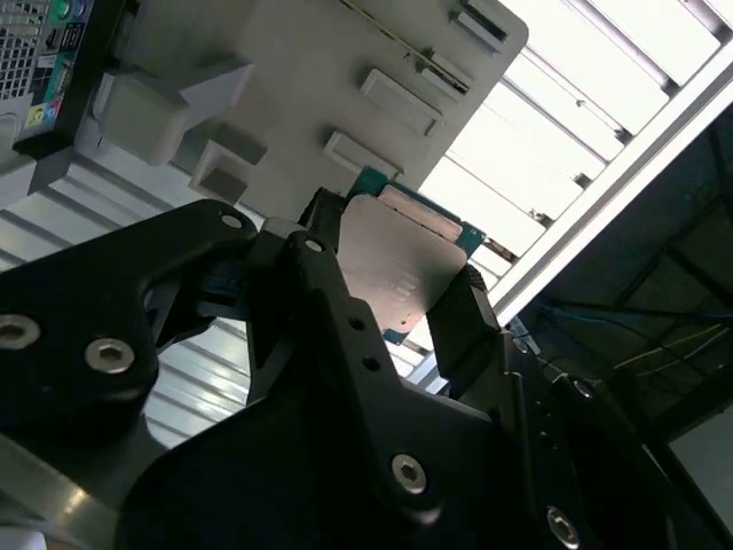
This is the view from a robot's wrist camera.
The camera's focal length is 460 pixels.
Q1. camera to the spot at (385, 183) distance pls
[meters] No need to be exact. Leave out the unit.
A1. 0.14

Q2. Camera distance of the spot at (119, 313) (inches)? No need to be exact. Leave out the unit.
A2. 3

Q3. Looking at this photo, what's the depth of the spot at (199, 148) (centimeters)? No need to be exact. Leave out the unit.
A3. 33

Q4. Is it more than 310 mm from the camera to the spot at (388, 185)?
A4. No

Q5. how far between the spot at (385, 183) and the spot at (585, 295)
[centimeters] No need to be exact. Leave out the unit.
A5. 134

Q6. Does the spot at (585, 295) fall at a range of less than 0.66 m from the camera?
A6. No

